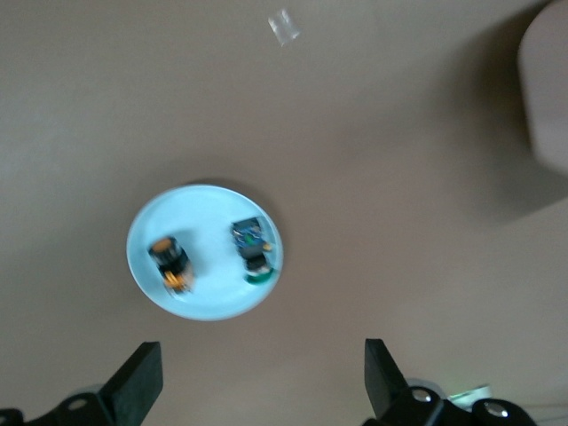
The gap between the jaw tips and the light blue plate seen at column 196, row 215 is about twenty-eight centimetres.
